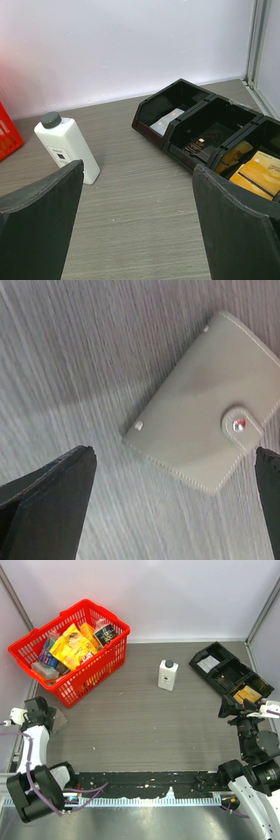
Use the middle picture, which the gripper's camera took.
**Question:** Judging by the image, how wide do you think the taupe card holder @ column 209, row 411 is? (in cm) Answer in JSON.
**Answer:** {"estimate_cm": 10.4}

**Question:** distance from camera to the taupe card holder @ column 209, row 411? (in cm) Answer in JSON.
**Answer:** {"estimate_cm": 19.6}

